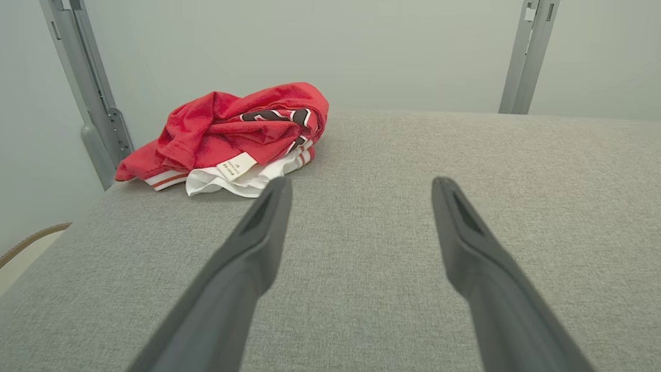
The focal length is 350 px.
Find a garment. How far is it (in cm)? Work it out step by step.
Position in the image: (262, 124)
Endpoints: (136, 150), (326, 115)
Size in the image = √((326 - 136)² + (150 - 115)²) = 193 px
True size ≈ 20.9 cm
Depth = focal length × true size / size in the image = 350 × 20.9 / 193 = 37.9 cm
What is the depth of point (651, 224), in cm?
30.7
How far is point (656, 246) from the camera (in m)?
0.29
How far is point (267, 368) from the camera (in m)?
0.21
